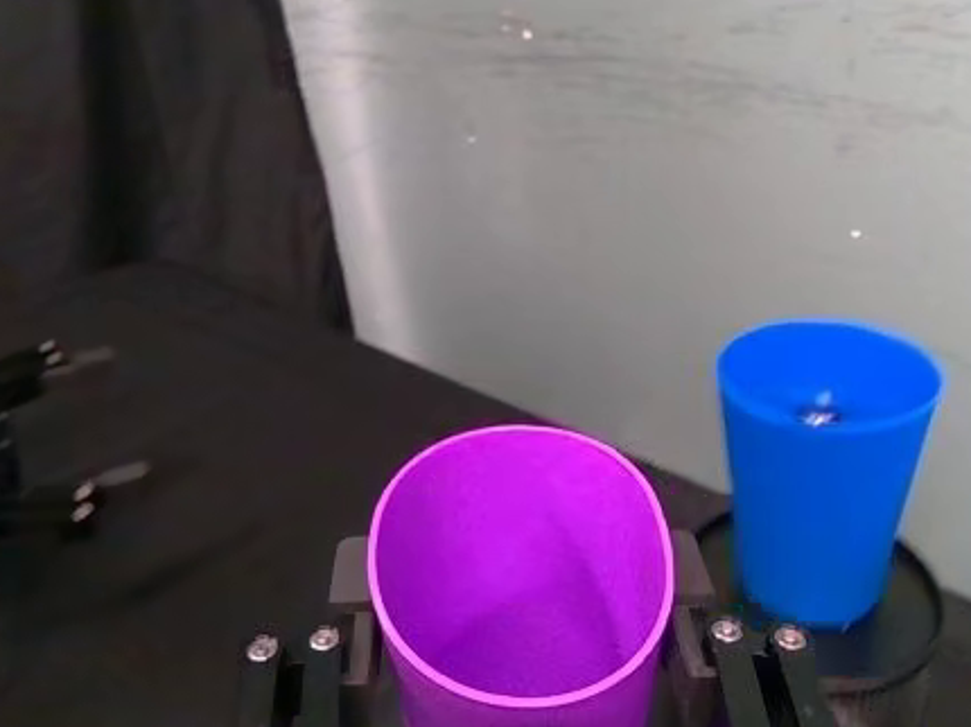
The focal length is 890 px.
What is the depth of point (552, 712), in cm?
12.7
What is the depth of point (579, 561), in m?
0.17
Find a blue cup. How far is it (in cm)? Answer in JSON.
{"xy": [823, 466], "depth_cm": 23.6}
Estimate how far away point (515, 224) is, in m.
0.95
